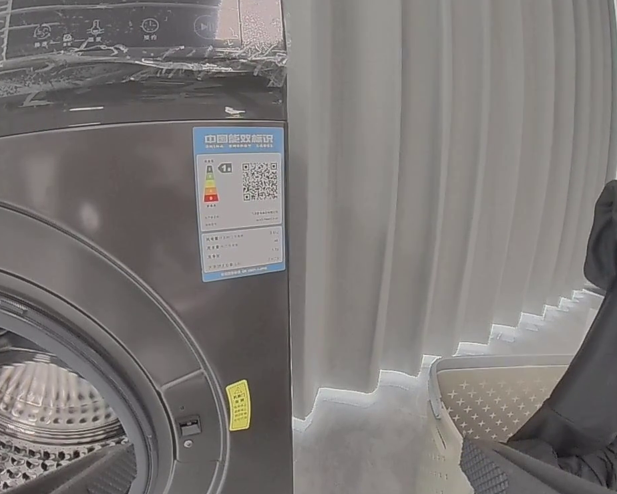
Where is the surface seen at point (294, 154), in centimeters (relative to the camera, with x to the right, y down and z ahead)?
(-2.7, -19.3, 71.0)

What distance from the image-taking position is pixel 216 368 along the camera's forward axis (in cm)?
26.6

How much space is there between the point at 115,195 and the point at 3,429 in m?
0.496

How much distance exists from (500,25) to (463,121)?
38.5 centimetres

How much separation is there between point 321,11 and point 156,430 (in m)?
0.808

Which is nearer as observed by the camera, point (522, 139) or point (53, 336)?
point (53, 336)

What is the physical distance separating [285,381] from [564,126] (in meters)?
1.569

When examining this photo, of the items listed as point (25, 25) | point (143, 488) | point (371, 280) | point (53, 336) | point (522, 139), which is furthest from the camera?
point (522, 139)

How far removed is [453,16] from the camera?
2.766ft

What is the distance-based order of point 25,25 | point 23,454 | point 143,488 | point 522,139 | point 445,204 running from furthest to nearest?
1. point 522,139
2. point 445,204
3. point 23,454
4. point 143,488
5. point 25,25

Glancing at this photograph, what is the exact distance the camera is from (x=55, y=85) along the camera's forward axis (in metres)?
0.169

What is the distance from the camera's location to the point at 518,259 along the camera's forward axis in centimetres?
127.5

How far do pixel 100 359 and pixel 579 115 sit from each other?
1862 millimetres

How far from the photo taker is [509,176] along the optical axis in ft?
3.569

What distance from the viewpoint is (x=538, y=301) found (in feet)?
4.683

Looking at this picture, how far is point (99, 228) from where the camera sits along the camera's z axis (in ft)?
0.679

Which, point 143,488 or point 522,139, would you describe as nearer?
point 143,488

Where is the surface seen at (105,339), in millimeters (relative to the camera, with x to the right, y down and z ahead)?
(-153, 69, 230)

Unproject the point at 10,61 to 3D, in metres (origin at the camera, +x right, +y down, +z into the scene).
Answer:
(-0.175, -0.115, 0.151)

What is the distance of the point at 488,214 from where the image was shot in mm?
1126

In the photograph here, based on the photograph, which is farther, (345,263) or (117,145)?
(345,263)

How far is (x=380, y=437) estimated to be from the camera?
32.53 inches

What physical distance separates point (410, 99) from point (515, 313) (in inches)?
40.35
